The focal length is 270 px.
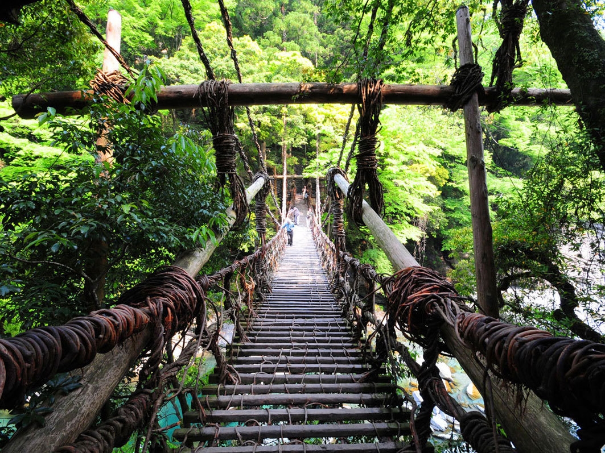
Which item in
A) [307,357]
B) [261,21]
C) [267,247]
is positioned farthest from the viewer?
[261,21]

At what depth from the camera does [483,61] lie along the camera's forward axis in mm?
8133

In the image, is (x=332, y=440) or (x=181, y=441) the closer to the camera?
(x=181, y=441)

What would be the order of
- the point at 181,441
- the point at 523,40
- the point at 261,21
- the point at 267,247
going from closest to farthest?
the point at 181,441, the point at 267,247, the point at 523,40, the point at 261,21

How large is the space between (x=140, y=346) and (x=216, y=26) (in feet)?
37.0

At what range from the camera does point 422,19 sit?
2709mm

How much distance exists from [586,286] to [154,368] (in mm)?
4259

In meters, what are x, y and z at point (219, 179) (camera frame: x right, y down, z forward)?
(-0.74, -0.42, 2.36)

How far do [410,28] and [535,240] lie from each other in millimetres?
2673

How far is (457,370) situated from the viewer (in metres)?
6.17

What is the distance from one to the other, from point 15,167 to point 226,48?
7.87 m

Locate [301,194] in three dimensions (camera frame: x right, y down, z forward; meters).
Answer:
(-0.05, -2.57, 21.05)

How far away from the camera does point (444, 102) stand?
2.24m

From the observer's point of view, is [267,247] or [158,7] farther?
[158,7]

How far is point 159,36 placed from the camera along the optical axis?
430 inches

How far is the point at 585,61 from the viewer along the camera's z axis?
2.34m

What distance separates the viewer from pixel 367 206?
2.60 meters

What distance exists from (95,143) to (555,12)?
4.08 m

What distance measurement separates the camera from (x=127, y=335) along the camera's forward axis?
0.77 m

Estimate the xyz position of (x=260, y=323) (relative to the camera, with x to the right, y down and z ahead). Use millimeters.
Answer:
(-402, 936, 2572)

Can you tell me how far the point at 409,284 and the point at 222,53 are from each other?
10.4 meters

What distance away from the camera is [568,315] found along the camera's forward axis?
3268 mm

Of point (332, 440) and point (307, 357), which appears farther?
point (332, 440)
